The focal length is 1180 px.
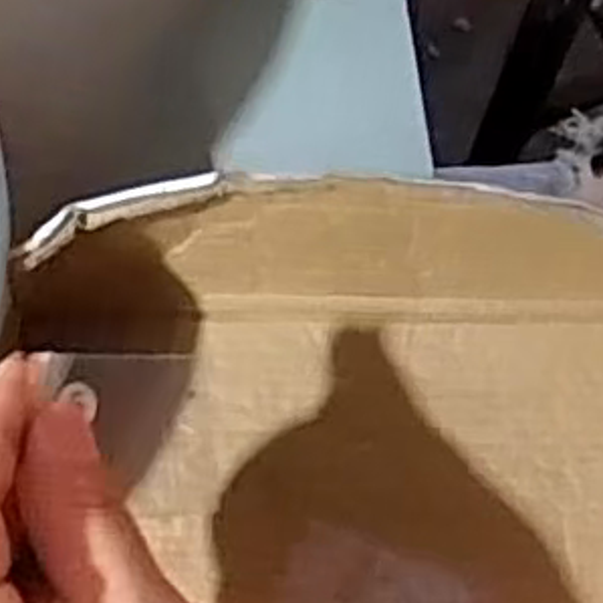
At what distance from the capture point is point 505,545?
354mm

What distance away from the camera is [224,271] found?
36.8 cm

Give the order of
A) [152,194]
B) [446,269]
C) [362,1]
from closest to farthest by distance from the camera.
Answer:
1. [152,194]
2. [446,269]
3. [362,1]

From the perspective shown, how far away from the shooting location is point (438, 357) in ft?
1.218

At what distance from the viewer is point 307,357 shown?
0.373 metres

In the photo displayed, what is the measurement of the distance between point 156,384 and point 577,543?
0.138 m

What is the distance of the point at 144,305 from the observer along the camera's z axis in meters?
0.377

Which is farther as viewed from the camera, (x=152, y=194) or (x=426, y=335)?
(x=426, y=335)

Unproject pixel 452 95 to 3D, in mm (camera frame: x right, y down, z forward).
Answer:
(145, -196, 1133)

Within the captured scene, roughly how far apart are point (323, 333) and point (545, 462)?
0.262ft

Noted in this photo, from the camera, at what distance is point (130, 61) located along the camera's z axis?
0.421m

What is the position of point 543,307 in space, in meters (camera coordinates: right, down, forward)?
(0.076, 0.002, 0.370)

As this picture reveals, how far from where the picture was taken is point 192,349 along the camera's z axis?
37.4 centimetres

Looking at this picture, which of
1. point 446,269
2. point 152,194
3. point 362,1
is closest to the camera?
point 152,194

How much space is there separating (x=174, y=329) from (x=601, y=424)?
13.7cm

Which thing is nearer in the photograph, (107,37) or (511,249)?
(511,249)

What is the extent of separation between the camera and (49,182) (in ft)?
1.427

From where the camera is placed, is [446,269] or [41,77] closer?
[446,269]

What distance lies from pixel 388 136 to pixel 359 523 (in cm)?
13.0

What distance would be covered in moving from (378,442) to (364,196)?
7.9 centimetres

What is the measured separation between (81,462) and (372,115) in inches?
7.30

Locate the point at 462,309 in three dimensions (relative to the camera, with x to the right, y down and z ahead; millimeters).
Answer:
(51, 3, 372)

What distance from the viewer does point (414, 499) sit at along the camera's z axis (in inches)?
14.14
